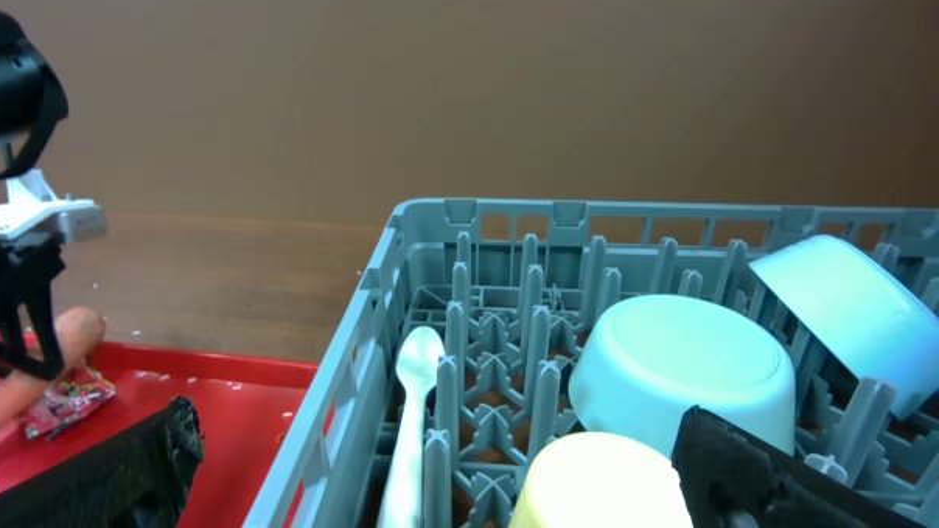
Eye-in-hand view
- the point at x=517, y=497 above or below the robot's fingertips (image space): below
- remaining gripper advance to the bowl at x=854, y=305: 165 mm
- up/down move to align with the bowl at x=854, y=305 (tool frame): 71 mm down
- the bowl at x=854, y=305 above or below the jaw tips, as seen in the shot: above
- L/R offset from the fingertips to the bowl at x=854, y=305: 227 mm to the right
